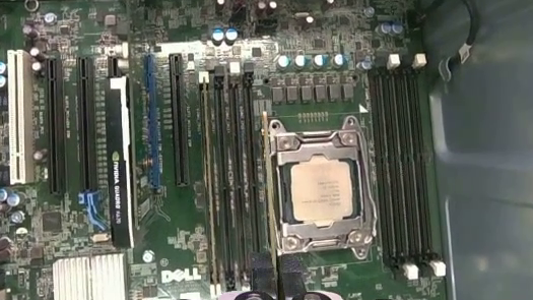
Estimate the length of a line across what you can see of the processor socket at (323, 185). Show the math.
Physical size ≈ 8.2 cm
Edge pixels: (319, 132), (328, 248)
Size in pixels = √((328 - 319)² + (248 - 132)²) = 116 px
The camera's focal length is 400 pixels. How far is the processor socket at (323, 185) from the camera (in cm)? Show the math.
Distance = focal length × physical size / size in pixels = 400 × 8.2 / 116 = 28.3 cm
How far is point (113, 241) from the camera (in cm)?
20.7
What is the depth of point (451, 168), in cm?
28.6
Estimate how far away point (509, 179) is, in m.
0.232
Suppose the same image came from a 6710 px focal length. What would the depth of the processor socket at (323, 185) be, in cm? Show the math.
Distance = focal length × physical size / size in pixels = 6710 × 8.2 / 116 = 474.3 cm
